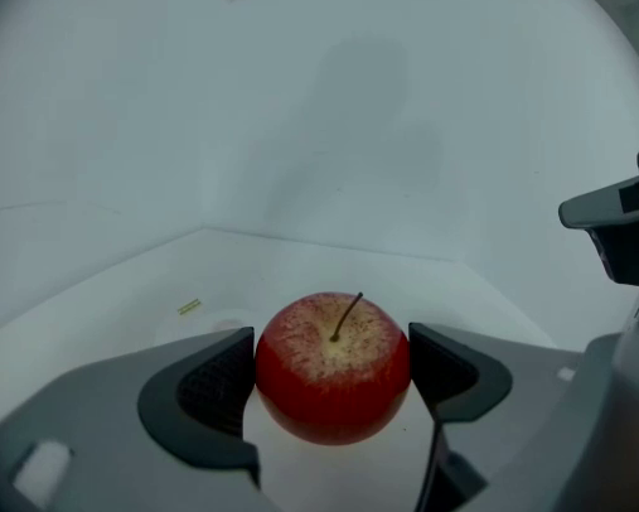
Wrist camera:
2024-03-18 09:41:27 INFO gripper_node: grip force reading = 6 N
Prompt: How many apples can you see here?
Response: Just one

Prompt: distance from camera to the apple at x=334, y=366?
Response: ~0.072 meters

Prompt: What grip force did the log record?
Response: The log recorded a grip force of 6 N.

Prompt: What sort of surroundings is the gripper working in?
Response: A plain white enclosure

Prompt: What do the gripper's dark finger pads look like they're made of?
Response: They look like they're made of black rubber or plastic.

